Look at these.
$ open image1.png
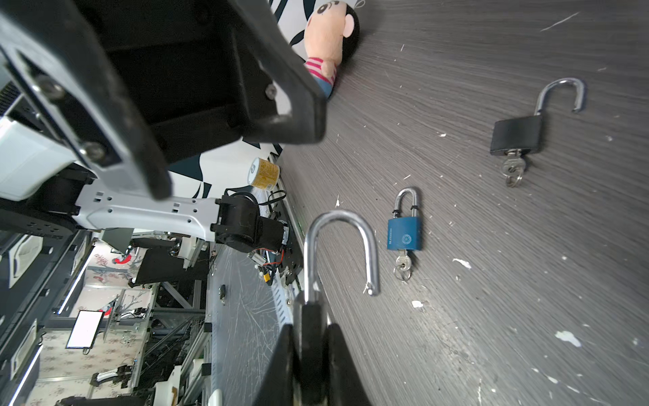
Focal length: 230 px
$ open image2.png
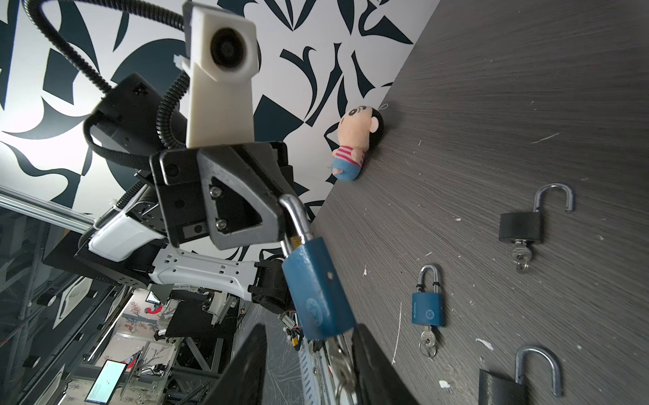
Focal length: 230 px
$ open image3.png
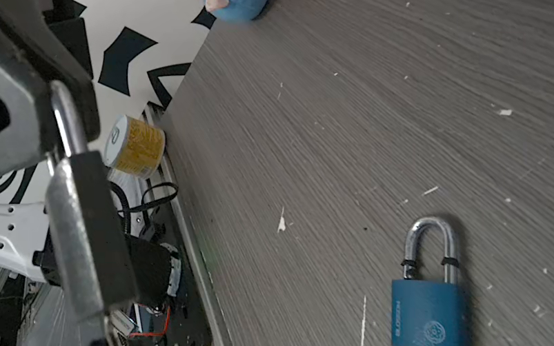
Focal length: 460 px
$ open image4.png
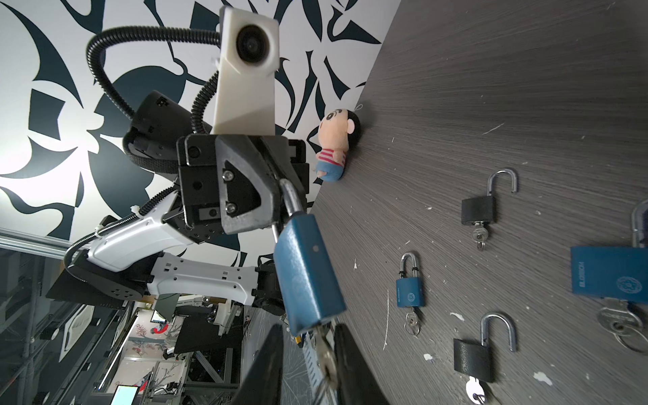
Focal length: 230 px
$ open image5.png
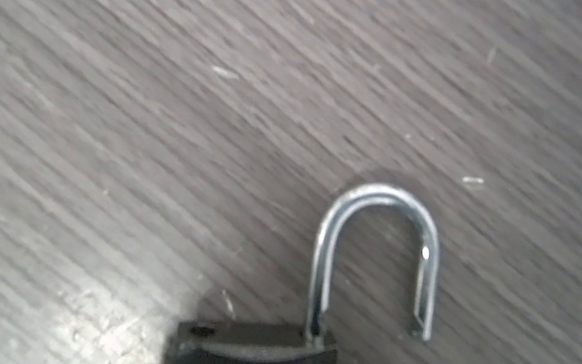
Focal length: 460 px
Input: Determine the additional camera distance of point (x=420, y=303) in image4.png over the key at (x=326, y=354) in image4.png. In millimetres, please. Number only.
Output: 211
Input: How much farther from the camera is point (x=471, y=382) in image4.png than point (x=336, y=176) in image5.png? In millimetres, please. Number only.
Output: 122
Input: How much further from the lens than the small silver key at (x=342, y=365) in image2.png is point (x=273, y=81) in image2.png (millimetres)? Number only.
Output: 549
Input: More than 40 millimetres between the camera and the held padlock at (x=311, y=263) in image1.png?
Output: yep
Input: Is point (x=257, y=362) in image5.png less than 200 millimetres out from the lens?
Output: yep
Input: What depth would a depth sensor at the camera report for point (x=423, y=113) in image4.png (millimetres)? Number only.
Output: 398
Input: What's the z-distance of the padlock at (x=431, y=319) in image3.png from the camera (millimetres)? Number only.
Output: 298
